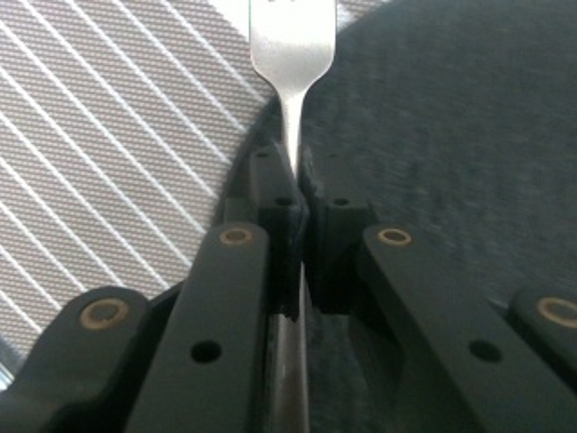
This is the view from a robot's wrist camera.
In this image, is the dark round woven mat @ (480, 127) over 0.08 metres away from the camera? yes
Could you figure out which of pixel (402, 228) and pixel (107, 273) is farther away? pixel (107, 273)
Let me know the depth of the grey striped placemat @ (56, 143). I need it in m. ~0.150 metres
